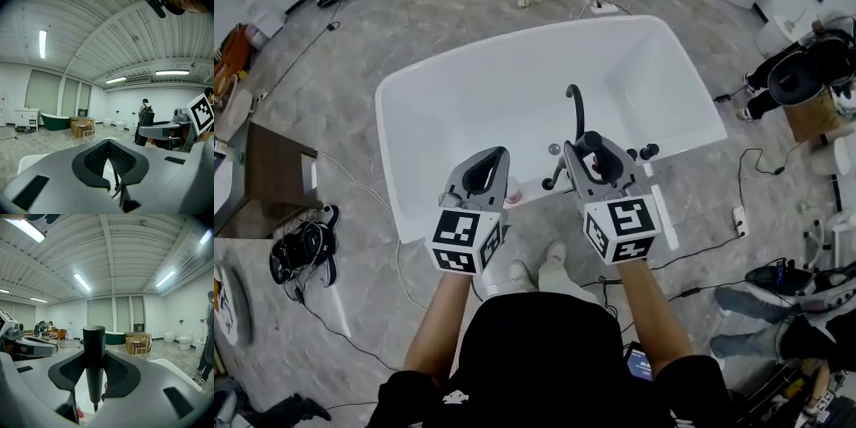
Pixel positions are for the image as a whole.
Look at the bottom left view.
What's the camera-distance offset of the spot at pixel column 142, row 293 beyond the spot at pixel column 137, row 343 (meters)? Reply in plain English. 1.55 m farther.
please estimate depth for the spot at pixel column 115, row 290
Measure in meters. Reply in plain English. Close to 3.49 m.
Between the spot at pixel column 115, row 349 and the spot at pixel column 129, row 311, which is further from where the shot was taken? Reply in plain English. That would be the spot at pixel column 129, row 311.
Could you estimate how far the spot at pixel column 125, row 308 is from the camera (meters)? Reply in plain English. Maybe 3.80 m.
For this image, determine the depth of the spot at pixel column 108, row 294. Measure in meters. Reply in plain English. Maybe 3.80 m.
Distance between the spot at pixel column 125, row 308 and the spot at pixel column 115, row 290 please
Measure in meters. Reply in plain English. Best guess: 1.22 m.
